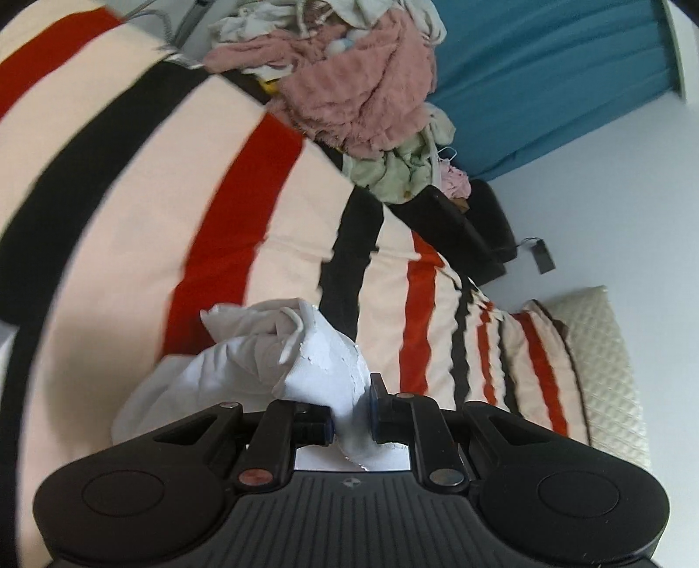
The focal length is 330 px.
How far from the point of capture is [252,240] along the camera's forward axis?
406 millimetres

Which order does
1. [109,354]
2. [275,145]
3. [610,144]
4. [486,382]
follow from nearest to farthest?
[109,354] < [275,145] < [486,382] < [610,144]

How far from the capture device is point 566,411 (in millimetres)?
941

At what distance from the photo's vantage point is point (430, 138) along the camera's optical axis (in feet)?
3.904

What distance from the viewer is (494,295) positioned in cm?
161.2

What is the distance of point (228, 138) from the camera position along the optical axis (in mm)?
414

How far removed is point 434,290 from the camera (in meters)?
0.723

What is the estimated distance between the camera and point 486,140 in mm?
1626

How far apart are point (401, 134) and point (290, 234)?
859 millimetres

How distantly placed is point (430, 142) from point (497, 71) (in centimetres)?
67.8

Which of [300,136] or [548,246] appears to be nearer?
[300,136]

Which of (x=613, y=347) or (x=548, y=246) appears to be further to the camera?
(x=548, y=246)

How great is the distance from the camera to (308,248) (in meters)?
0.492

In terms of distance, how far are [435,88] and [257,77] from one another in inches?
35.45

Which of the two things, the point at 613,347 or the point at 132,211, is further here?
the point at 613,347

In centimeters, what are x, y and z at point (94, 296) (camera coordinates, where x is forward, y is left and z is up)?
(22.3, 23.1, 0.7)

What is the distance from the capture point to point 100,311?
22.5cm

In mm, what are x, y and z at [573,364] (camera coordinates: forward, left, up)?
(1043, -868, -236)

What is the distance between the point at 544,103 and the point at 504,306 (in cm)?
120.5

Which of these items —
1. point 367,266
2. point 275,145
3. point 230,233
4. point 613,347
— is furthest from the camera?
point 613,347

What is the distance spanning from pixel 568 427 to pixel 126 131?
1.391m

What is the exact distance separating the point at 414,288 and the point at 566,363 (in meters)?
0.819

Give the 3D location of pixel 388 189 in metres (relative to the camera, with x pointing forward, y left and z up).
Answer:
(1.206, -0.142, 0.447)
